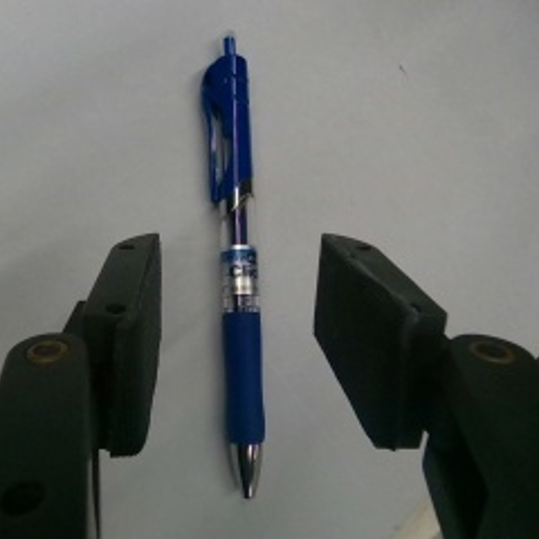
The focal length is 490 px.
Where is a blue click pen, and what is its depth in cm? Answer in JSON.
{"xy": [225, 86], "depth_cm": 16.3}
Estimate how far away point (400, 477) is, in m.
0.167
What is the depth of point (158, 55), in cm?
16.8
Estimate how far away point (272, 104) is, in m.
0.178
